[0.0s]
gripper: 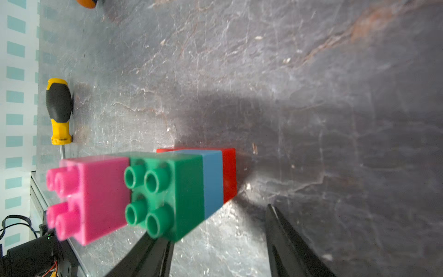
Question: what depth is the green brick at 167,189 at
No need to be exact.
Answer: 7 cm

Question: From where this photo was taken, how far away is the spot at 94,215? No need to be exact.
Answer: 7 cm

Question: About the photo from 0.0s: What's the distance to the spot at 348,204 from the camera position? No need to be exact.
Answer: 8 cm

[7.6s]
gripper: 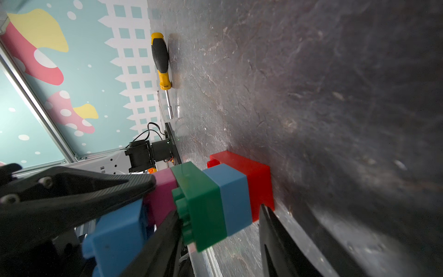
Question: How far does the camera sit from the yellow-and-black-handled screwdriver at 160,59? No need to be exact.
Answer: 32 cm

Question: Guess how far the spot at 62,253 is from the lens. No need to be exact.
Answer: 11 cm

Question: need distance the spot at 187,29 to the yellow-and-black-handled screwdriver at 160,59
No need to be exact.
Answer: 15 cm

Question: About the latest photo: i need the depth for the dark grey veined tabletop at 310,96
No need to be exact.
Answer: 7 cm

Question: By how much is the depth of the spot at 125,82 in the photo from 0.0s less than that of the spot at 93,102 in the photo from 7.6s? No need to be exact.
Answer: 45 cm

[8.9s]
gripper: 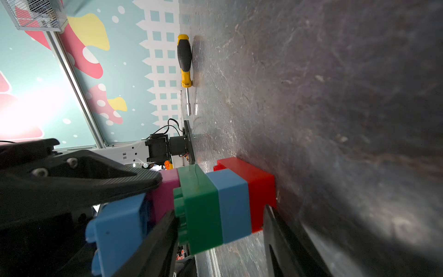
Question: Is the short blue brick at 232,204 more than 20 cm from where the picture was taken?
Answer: nope

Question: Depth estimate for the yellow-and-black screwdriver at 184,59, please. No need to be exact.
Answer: 35 cm

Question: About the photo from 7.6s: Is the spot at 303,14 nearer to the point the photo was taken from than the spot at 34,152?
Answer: yep

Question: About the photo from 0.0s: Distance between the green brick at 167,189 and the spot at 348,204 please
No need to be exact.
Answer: 9 cm

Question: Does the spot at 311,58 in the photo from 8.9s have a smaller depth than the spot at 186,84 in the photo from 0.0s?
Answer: yep

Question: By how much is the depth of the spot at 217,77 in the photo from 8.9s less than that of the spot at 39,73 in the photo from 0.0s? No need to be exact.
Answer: 23 cm

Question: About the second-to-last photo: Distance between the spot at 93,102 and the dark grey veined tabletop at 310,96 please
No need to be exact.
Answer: 80 cm

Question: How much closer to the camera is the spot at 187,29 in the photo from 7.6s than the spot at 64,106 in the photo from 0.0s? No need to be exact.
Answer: 7 cm

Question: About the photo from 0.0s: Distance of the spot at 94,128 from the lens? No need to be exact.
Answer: 24 cm

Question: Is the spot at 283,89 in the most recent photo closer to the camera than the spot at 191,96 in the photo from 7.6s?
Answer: yep

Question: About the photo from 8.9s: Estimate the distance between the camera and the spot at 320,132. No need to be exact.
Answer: 7 cm

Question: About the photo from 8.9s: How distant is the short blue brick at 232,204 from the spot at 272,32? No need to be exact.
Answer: 10 cm

